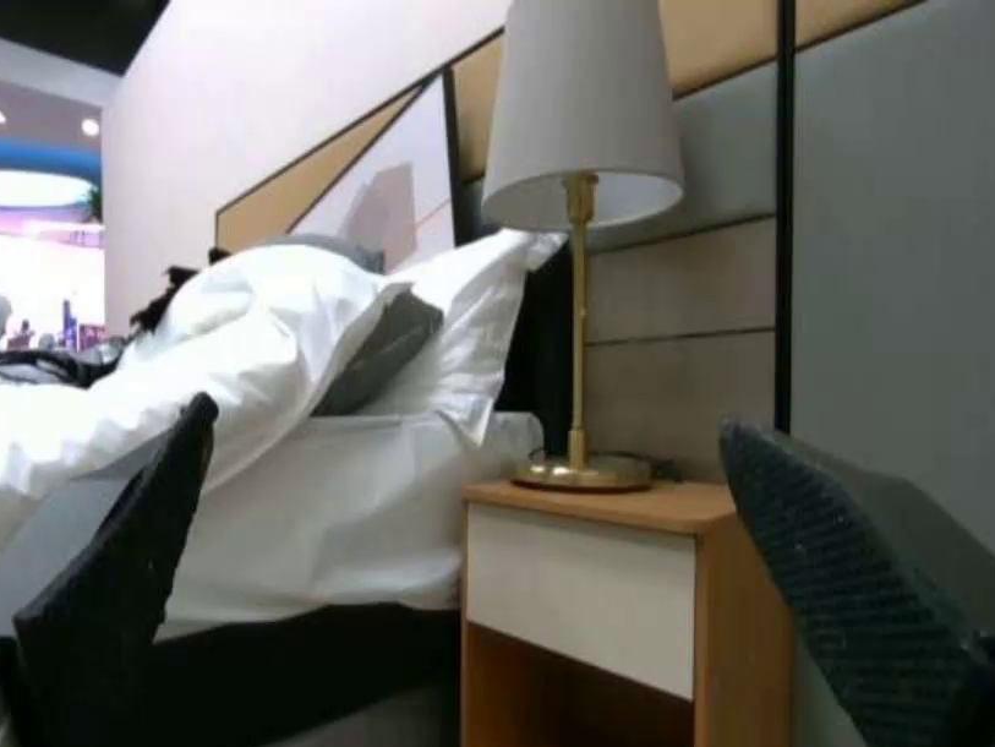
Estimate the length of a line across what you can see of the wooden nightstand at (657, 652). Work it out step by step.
Physical span ≈ 46.4 cm
Opposite edges: (463, 651), (791, 654)
Span in the image = √((791 - 463)² + (654 - 651)²) = 328 px
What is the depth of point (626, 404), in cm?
105.2
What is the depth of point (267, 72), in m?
2.104
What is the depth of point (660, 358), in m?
1.000
